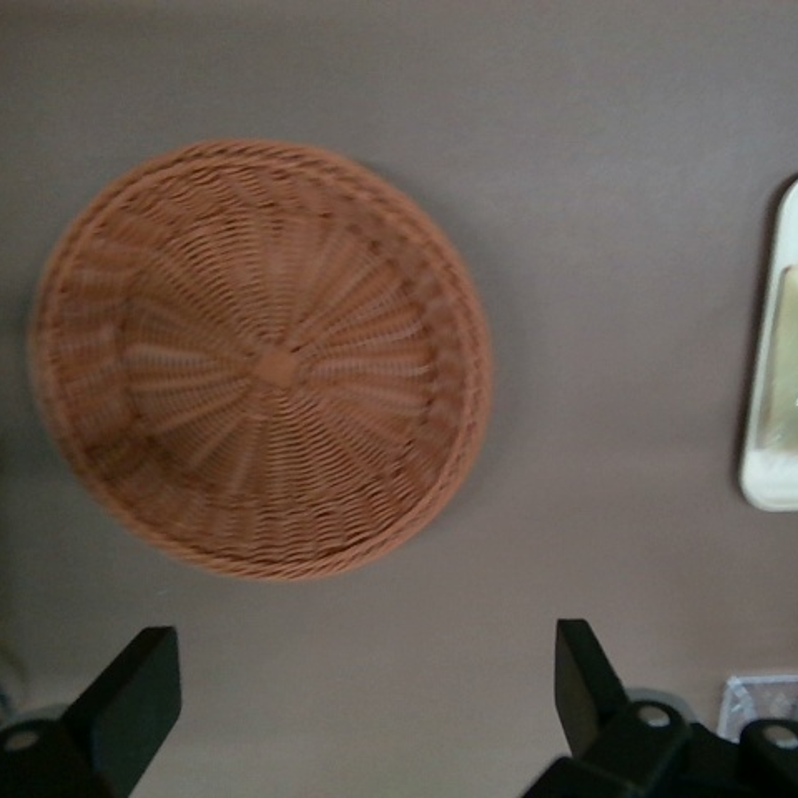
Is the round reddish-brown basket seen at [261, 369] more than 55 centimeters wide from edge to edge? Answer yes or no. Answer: no
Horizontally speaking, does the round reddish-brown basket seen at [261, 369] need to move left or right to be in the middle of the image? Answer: right
